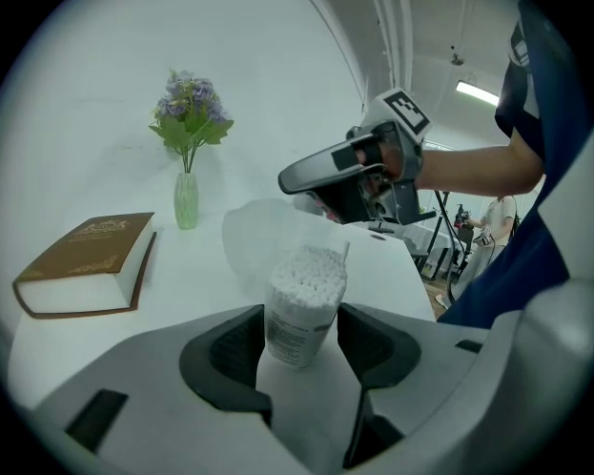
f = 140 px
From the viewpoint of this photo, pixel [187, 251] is 0.22 m away.
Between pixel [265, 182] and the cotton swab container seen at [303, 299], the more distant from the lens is pixel [265, 182].
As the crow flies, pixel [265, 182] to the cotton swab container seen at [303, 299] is 0.64 m.
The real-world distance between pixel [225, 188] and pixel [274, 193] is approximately 0.26 m.
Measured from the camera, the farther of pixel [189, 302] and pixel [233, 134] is pixel [233, 134].
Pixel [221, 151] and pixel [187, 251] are 0.37 m apart.
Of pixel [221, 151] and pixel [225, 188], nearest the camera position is pixel [221, 151].
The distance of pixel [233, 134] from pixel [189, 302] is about 0.52 m.
